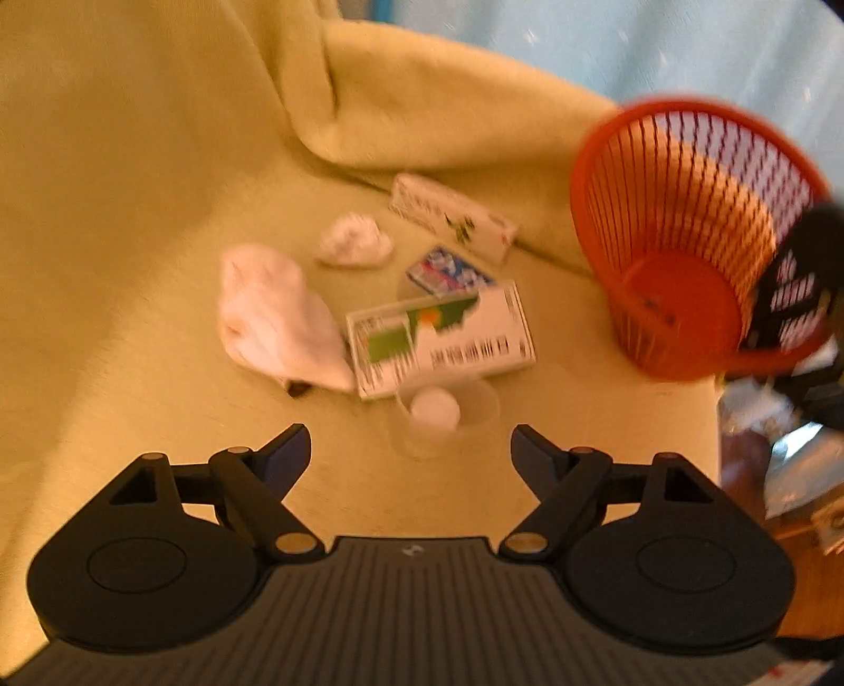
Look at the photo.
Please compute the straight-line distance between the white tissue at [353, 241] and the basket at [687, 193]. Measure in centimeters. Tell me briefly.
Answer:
The 3D distance between the white tissue at [353, 241] and the basket at [687, 193] comes to 28.0 cm.
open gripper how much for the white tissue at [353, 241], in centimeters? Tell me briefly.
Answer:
A grasp on the white tissue at [353, 241] requires a jaw opening of about 5.6 cm.
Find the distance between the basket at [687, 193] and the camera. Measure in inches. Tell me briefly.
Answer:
In camera coordinates, the basket at [687, 193] has a depth of 10.0 in.
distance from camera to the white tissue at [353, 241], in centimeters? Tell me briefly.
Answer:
From the lens, the white tissue at [353, 241] is about 29.7 cm away.
